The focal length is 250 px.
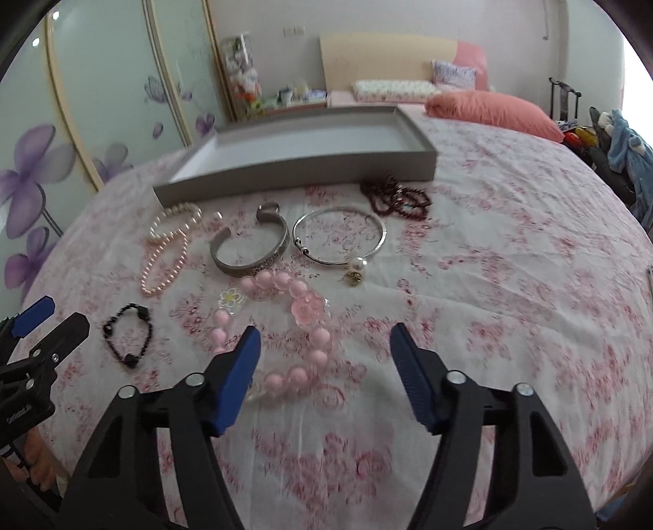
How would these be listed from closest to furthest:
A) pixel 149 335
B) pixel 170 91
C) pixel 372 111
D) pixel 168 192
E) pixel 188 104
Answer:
pixel 149 335, pixel 168 192, pixel 372 111, pixel 170 91, pixel 188 104

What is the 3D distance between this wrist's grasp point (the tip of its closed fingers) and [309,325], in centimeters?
1.6

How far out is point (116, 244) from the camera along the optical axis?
241mm

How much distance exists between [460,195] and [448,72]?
212.9 cm

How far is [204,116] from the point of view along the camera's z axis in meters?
1.47

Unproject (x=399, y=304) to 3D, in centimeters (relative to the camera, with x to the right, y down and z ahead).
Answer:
(4.5, 2.5, 15.0)

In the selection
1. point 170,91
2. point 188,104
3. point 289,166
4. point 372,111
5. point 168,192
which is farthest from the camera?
point 188,104

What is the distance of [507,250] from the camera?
6.50 inches

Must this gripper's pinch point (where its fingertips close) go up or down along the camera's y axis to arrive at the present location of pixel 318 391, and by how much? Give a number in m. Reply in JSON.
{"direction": "down", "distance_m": 0.030}

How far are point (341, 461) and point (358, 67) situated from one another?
2.30 meters

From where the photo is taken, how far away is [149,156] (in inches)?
39.91

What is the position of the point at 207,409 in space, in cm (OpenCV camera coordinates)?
(-3.7, 4.5, 6.3)

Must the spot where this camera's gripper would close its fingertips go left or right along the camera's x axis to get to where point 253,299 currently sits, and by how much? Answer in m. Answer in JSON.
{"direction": "left", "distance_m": 0.050}

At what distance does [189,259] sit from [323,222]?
123 mm

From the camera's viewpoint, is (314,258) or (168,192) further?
(168,192)

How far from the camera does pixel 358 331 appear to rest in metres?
0.14

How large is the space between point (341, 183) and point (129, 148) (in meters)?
1.25

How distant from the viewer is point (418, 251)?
17.7 cm

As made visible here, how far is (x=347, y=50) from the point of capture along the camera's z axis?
1.49m

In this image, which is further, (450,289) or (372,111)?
(372,111)

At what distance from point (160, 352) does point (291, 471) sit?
119mm

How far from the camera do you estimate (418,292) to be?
15.4 centimetres

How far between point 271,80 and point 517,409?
7.906ft

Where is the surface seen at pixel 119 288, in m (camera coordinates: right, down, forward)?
(-0.207, 0.024, 0.188)

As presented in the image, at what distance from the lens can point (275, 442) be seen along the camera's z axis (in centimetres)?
10.3

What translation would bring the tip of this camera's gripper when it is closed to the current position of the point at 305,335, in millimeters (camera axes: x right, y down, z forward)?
(-13, 5, 15)

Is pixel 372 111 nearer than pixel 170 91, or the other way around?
pixel 372 111
